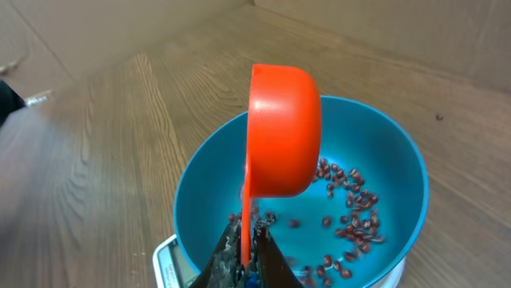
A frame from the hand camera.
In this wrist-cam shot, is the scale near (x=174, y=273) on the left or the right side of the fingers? left
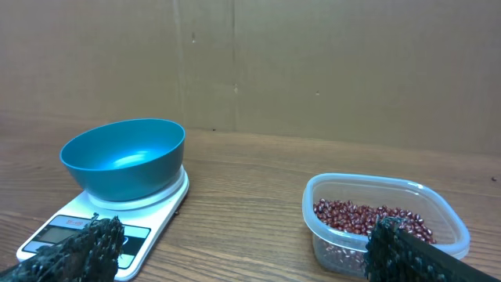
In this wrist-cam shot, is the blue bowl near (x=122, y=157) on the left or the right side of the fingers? left
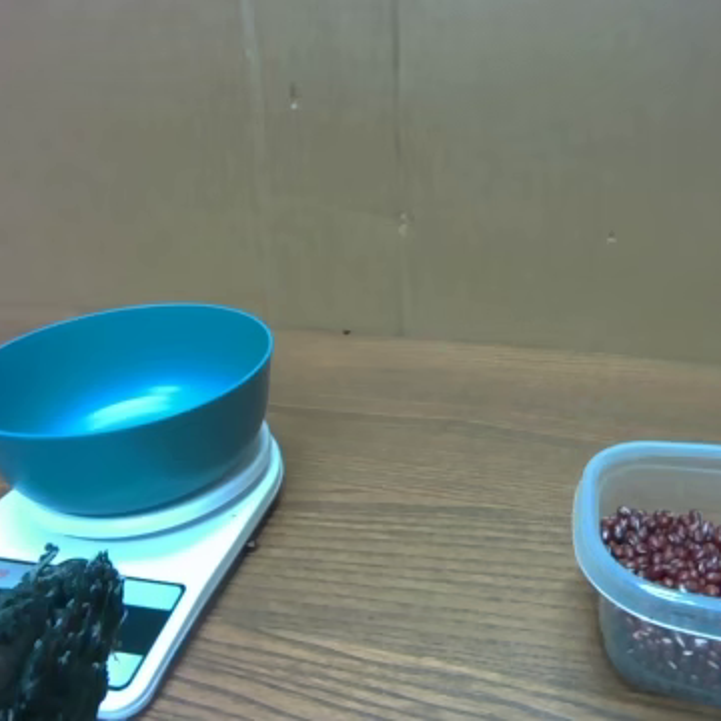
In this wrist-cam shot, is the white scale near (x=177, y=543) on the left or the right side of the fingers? left
